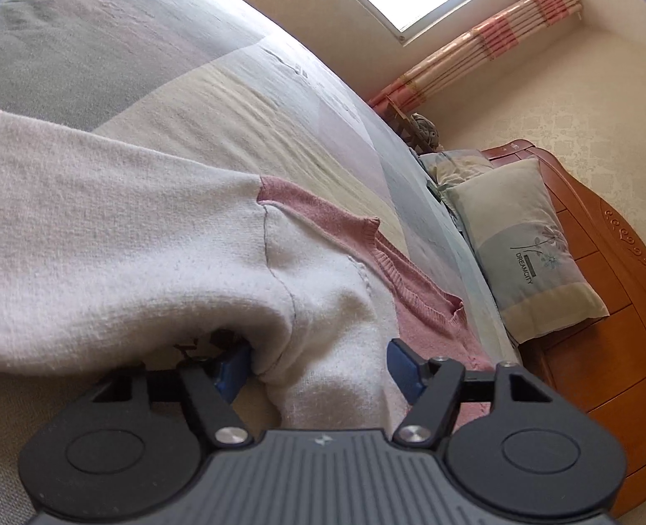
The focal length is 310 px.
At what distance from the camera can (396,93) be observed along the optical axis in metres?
2.046

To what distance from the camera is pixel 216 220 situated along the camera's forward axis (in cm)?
14.8

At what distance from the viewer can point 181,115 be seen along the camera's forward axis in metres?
0.200

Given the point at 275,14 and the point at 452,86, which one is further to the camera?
the point at 452,86

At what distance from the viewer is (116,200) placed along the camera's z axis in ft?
0.378

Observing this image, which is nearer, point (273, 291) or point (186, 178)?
point (273, 291)

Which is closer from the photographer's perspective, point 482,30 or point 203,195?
point 203,195

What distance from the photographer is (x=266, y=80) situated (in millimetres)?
366

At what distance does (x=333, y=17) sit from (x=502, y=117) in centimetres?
141.2

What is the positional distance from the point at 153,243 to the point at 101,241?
0.023 metres

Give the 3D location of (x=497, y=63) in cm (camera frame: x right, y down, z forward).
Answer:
(130.2, -150.8, 171.9)

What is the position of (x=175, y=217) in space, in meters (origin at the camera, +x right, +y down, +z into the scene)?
(-0.069, -0.021, 0.133)

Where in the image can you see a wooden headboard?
[598, 281]

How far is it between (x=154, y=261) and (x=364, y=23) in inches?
93.45

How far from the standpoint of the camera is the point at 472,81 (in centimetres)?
185.2

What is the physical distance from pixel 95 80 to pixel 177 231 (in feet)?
0.523

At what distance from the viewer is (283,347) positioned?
122 millimetres

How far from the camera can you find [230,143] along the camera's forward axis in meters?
0.218
